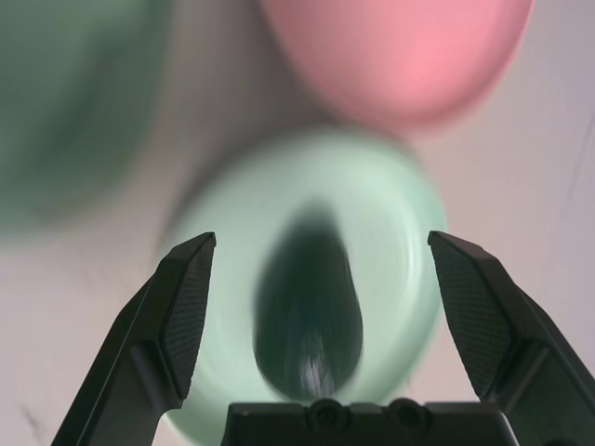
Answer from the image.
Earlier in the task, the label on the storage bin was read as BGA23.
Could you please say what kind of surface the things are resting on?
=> A pale, plain flat surface
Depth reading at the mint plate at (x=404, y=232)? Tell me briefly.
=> The mint plate at (x=404, y=232) sits about 230 millimeters away.
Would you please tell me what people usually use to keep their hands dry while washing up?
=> Rubber gloves
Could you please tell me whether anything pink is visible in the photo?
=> Yes, there is.
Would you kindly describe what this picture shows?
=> A dark gripper is positioned over a round mint-green dish holding a dark green teardrop-shaped object, with a pink item and another green item nearby.
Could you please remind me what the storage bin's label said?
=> BGA23
